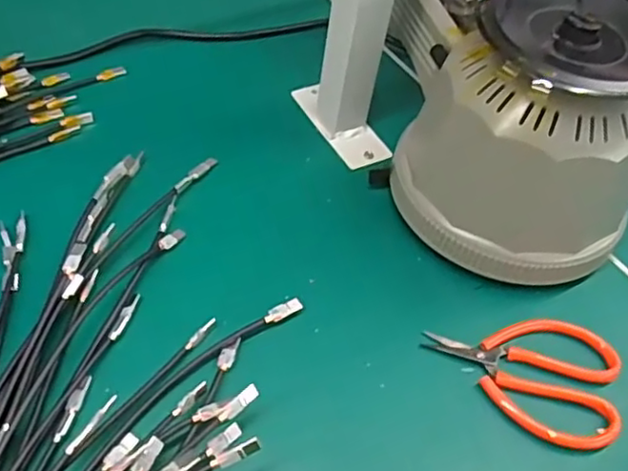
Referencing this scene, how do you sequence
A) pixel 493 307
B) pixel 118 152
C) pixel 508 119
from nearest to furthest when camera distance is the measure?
pixel 508 119 < pixel 493 307 < pixel 118 152

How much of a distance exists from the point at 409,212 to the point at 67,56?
1.035 feet

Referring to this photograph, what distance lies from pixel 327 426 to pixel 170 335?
106mm

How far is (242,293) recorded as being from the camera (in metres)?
0.410

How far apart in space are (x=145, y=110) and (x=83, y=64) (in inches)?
3.05

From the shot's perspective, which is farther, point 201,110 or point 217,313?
point 201,110

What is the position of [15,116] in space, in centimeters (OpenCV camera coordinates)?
(-22.3, -8.9, 48.0)

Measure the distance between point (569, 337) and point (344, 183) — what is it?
184 millimetres

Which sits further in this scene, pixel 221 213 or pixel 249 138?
pixel 249 138

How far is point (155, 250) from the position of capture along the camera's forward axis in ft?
1.367

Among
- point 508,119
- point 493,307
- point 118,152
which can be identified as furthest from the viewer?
point 118,152

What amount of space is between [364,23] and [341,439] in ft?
0.870

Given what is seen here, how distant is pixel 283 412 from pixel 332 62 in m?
0.248

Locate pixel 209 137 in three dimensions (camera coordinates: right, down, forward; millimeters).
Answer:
(-81, -75, 497)

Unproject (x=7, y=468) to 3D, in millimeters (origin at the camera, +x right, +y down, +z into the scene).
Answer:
(-151, 115, 318)

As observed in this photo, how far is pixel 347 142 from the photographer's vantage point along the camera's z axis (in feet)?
1.658

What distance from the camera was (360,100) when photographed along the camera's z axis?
48.5cm

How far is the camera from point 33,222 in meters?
0.427

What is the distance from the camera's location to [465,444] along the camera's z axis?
0.360 m

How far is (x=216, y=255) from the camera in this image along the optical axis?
0.424m

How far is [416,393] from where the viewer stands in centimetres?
37.7

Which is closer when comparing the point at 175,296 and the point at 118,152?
the point at 175,296

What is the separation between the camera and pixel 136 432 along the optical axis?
1.124 ft
